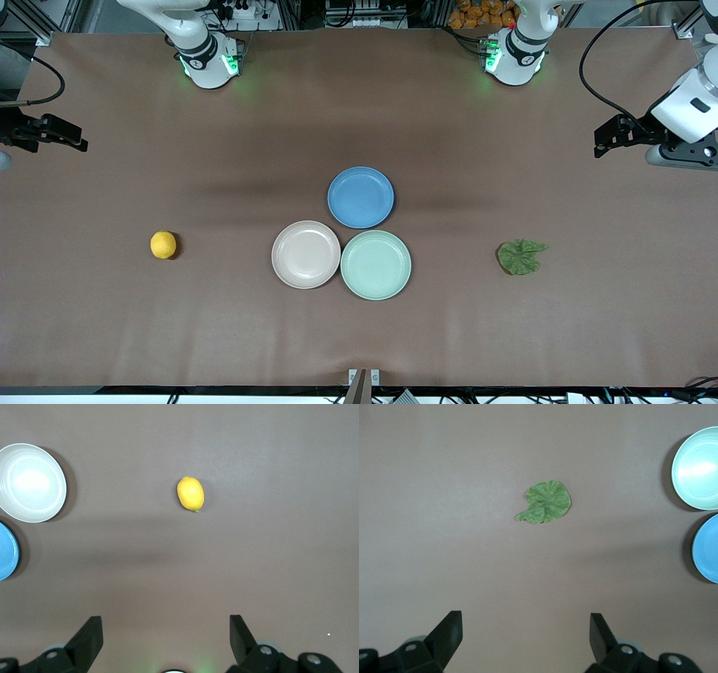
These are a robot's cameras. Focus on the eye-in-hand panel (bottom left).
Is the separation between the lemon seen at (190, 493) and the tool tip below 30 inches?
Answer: yes
